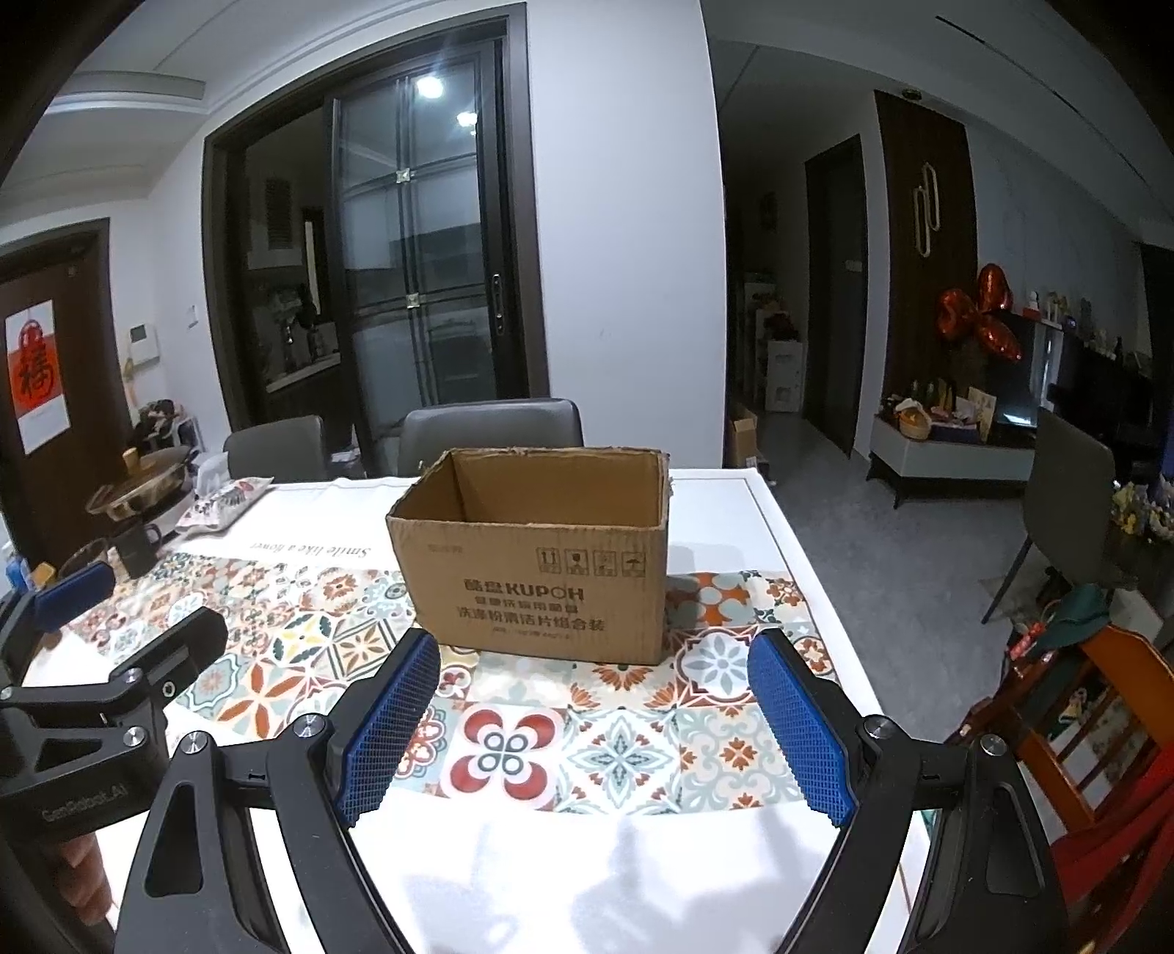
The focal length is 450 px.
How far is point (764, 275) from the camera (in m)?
3.369
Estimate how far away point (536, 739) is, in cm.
32.5
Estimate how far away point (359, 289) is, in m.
1.431
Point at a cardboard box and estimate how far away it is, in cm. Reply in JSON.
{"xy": [519, 551], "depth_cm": 34.0}
